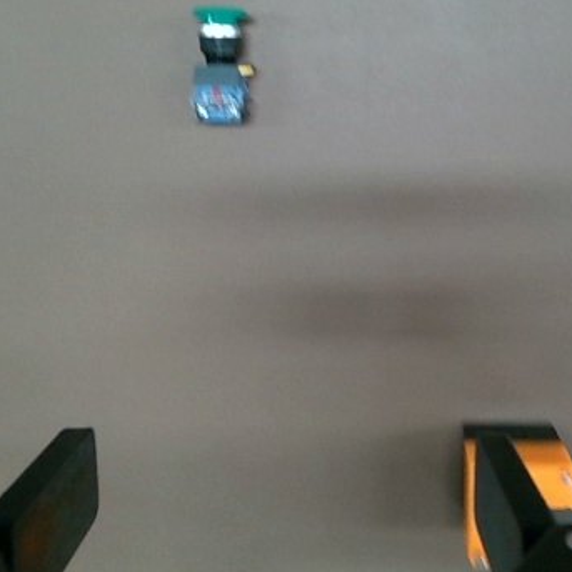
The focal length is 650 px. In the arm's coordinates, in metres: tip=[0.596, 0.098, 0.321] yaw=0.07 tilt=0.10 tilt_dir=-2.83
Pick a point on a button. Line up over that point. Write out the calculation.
Button: at (220, 64)
Going straight down, the gripper lands at: (359, 232)
Error right in the image: about -0.096 m
Error up in the image: about 0.124 m
Image right, in the arm's axes = (cos(yaw), sin(yaw)) = (cos(0.07), sin(0.07)) = (0.998, 0.070)
Image up, in the arm's axes = (-sin(yaw), cos(yaw)) = (-0.070, 0.998)
Move = error right * image right + error up * image up = -0.096 * (0.998, 0.070) + 0.124 * (-0.070, 0.998) = (-0.104, 0.117) m
New position = tip + move = (0.596, 0.098) + (-0.104, 0.117) = (0.492, 0.215) m
Length of the move = sqrt((-0.104)^2 + 0.117^2) = 0.157 m
Already lined up (within 0.02 m)? 0.157 >= 0.02, so no
